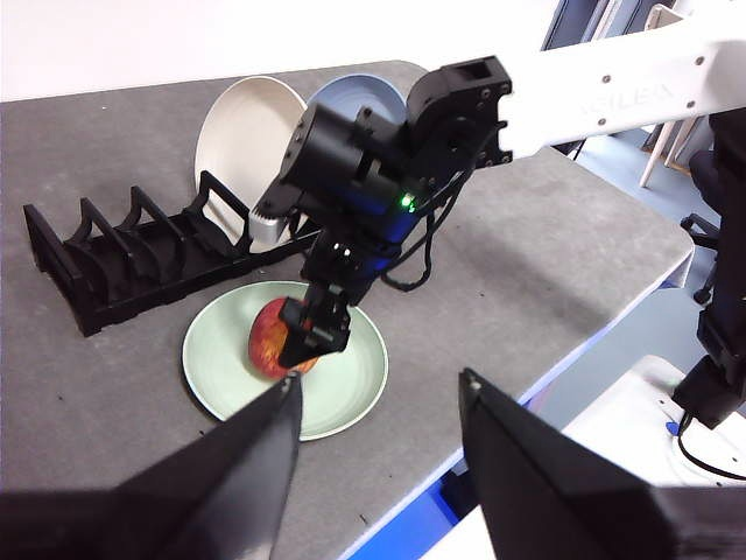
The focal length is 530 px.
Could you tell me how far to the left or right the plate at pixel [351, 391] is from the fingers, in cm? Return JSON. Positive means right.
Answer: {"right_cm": -3.0}
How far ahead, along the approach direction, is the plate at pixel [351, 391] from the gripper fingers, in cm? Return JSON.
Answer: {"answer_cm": 34.4}
